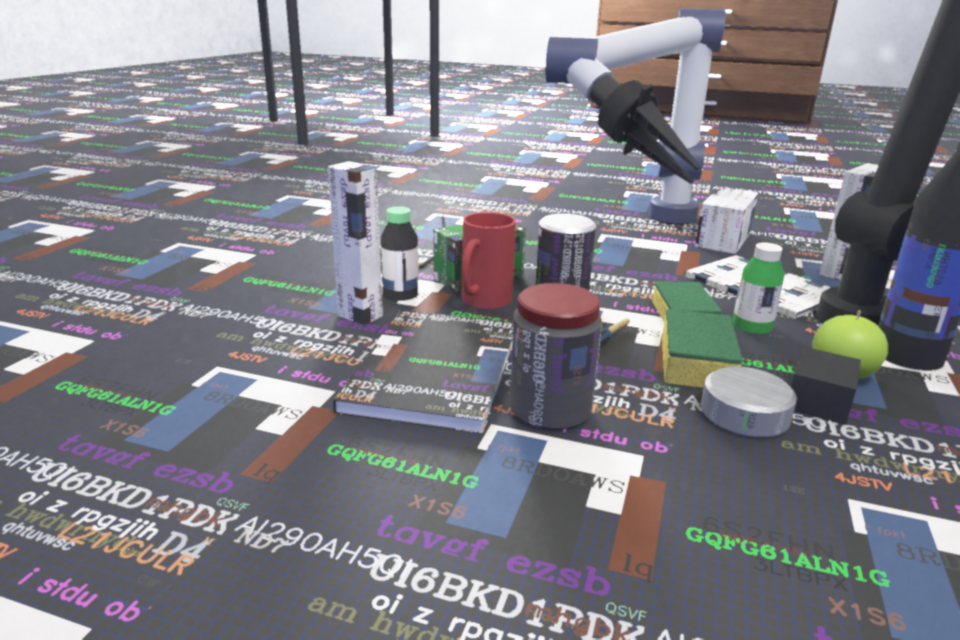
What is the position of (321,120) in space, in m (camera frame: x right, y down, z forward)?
(-0.499, -0.628, 2.189)

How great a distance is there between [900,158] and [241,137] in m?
1.624

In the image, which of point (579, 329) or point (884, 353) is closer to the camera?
point (579, 329)

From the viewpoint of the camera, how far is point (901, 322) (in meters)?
0.787

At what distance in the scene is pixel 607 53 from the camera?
1.076 metres

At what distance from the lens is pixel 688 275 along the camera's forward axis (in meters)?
1.038

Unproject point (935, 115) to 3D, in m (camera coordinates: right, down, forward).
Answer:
(0.511, -0.230, 0.780)

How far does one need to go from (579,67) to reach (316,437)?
2.278ft

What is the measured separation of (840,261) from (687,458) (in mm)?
573

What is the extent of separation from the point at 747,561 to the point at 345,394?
0.387 m

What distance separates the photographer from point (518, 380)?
2.166 ft

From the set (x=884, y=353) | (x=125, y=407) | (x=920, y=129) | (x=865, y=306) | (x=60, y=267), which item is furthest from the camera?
(x=60, y=267)

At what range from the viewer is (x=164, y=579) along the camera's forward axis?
48.8 centimetres

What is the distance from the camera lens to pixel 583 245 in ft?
2.919

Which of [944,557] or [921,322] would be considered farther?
[921,322]

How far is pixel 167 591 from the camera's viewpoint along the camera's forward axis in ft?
1.570

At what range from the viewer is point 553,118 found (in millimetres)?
2335
